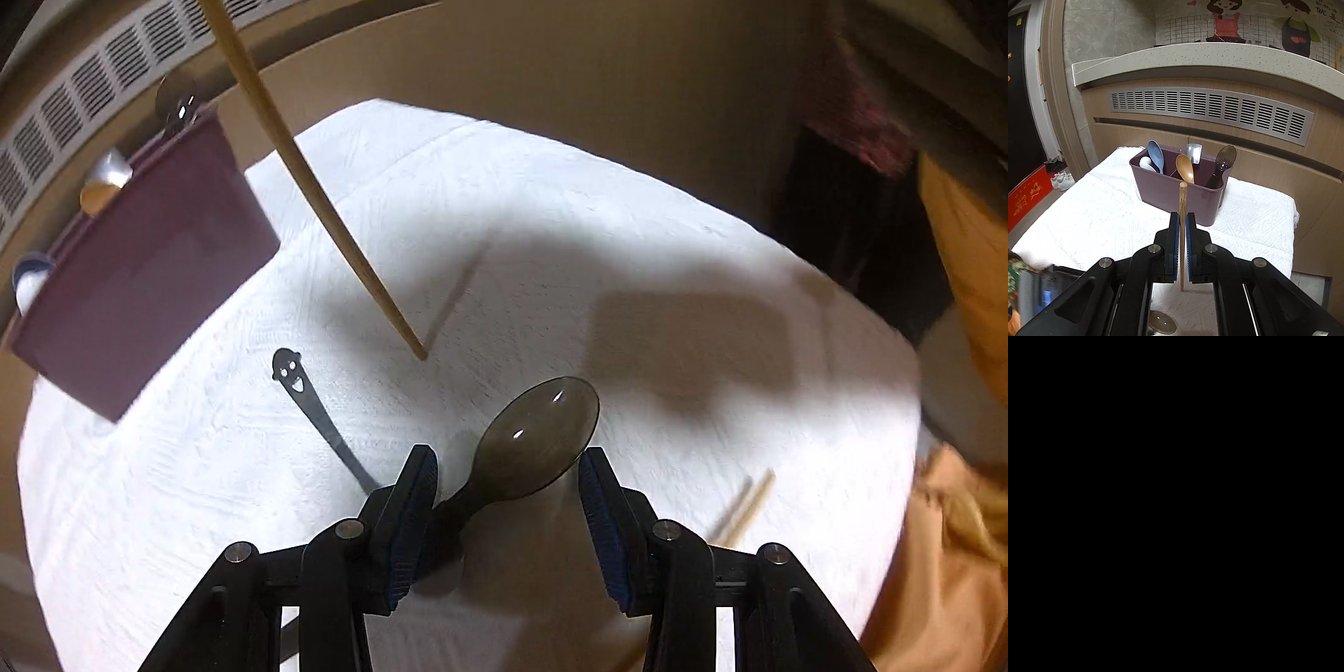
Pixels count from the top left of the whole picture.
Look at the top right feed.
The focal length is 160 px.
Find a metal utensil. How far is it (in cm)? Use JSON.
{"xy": [1193, 152], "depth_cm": 30.6}
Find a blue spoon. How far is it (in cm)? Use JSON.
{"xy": [1156, 158], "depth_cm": 34.4}
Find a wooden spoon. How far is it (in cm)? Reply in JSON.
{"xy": [1184, 168], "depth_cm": 29.1}
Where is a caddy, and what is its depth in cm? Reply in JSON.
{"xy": [1173, 191], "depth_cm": 27.7}
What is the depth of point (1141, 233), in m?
0.287
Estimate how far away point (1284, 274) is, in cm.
19.8
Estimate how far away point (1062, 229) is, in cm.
27.7
